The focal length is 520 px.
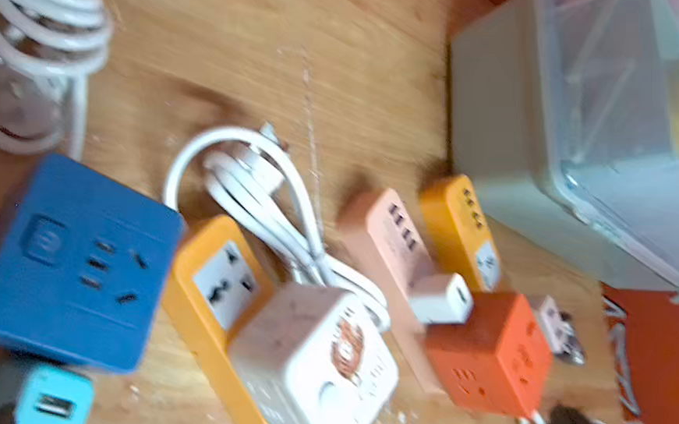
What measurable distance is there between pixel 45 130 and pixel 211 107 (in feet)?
0.39

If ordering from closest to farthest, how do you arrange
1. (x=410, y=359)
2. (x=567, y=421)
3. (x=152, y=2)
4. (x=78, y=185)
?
1. (x=567, y=421)
2. (x=78, y=185)
3. (x=152, y=2)
4. (x=410, y=359)

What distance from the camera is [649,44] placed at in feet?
1.45

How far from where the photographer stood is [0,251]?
160mm

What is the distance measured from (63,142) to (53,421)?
13.3 centimetres

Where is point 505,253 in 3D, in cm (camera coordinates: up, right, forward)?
(-3.7, 17.4, 60.7)

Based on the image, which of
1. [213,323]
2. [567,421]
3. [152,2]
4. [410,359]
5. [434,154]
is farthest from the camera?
[434,154]

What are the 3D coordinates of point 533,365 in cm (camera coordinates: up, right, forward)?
(-9.9, 13.5, 41.4)

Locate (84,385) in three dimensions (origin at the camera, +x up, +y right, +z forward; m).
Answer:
(-0.058, -0.093, 0.188)

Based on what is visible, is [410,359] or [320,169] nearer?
[320,169]

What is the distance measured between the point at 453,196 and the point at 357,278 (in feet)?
0.51

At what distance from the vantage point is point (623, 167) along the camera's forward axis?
17.36 inches

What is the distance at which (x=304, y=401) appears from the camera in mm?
251

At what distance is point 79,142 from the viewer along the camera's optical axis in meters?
0.25

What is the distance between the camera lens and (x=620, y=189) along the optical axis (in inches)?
18.18

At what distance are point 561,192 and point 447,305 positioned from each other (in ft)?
0.49

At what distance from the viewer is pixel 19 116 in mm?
232

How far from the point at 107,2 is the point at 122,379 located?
202 mm

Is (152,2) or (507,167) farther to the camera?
(507,167)

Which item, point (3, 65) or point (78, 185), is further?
point (3, 65)

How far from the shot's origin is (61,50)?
239 mm

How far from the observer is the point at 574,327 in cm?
71.3

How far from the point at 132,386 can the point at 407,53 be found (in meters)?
0.39
